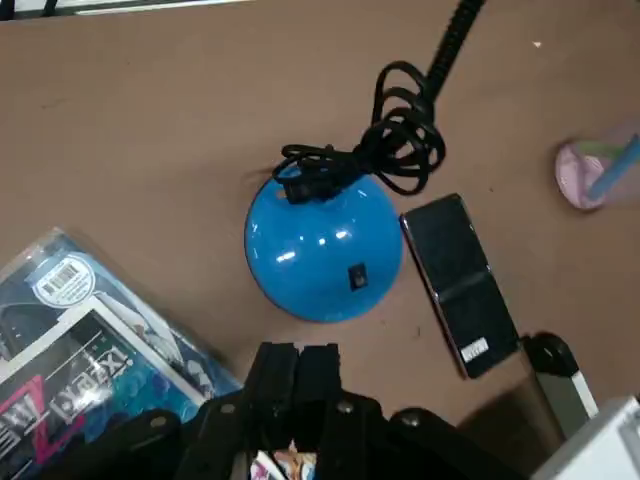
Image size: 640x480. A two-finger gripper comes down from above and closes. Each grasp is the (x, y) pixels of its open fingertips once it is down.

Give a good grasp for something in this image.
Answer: [[319, 302], [372, 254]]

